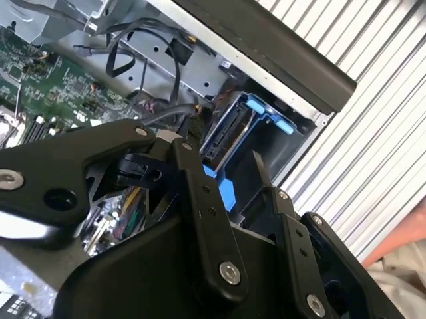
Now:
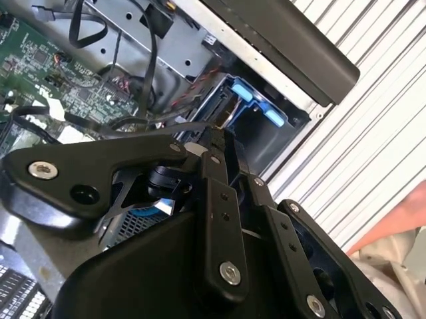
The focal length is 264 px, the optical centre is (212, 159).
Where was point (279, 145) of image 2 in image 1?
[290, 151]
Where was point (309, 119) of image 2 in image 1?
[315, 126]
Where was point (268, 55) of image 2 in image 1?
[276, 74]
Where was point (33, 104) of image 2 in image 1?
[72, 126]
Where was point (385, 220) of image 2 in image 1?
[404, 226]
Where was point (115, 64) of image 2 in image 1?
[142, 89]
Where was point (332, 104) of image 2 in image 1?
[334, 112]
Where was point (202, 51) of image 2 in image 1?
[218, 74]
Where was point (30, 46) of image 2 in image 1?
[70, 78]
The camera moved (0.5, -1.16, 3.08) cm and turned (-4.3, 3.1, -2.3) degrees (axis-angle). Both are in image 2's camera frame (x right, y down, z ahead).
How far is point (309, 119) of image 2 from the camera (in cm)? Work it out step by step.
Same point in image 1: (315, 126)
Lens distortion: small
Without the rotation = (315, 126) rotated by (4.3, -3.1, 2.3) degrees = (302, 110)
Parallax in y = 110 - 119 = -9 px, too small to triangulate
Depth by eye ≈ 18.9 cm
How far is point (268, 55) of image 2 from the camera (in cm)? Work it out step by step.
Same point in image 1: (276, 74)
Lens distortion: small
Without the rotation = (276, 74) rotated by (4.3, -3.1, 2.3) degrees = (266, 55)
Parallax in x = 266 - 268 = -2 px, too small to triangulate
Depth by eye ≈ 17.1 cm
